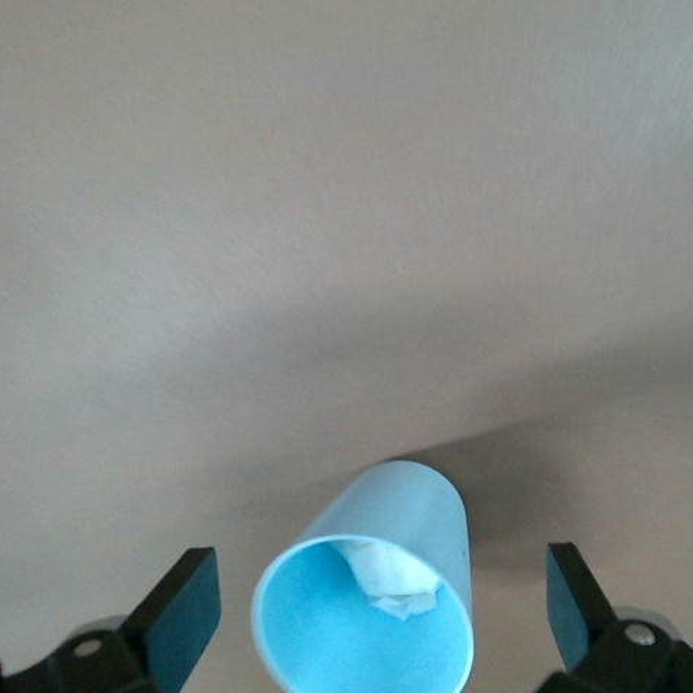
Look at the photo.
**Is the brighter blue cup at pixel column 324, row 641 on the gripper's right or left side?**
Relative to my fingers, the brighter blue cup at pixel column 324, row 641 is on my left.

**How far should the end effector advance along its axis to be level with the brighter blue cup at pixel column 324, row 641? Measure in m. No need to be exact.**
For the fingertips to be even with the brighter blue cup at pixel column 324, row 641, the arm must advance 0.03 m.

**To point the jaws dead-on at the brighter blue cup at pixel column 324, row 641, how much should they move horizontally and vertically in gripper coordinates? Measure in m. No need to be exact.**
The alignment correction needed for the brighter blue cup at pixel column 324, row 641 in the tool frame is 0.02 m to the left and 0.05 m down.

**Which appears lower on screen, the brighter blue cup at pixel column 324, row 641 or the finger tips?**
The brighter blue cup at pixel column 324, row 641 is lower in the photo.

